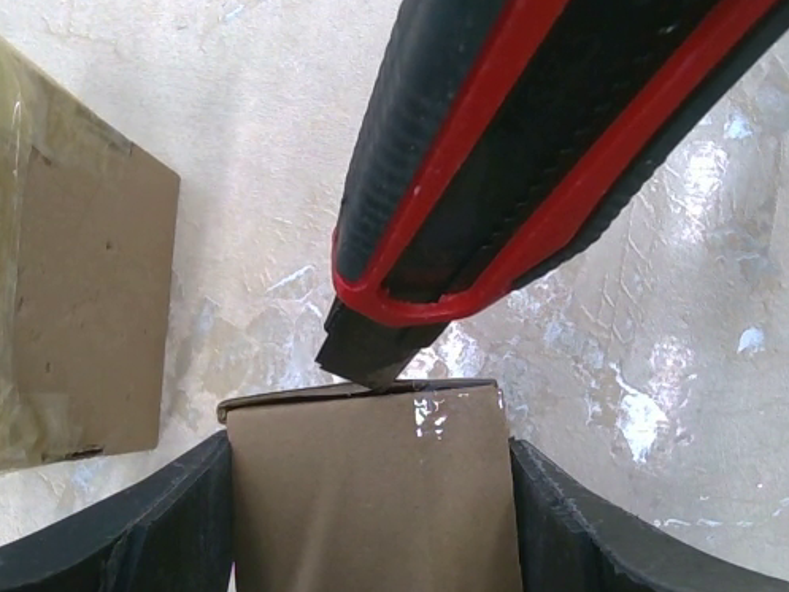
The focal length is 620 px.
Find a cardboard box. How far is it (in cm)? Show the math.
Location: (35, 216)
Edges: (35, 69), (35, 464)
Size in pixels = 464 - 69 = 395 px
Real size ≈ 10.9 cm
Distance from the camera = focal length · real size / size in pixels = 620 · 10.9 / 395 = 17.1 cm
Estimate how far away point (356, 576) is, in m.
0.126
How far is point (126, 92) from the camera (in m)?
0.256
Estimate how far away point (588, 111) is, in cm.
6.0
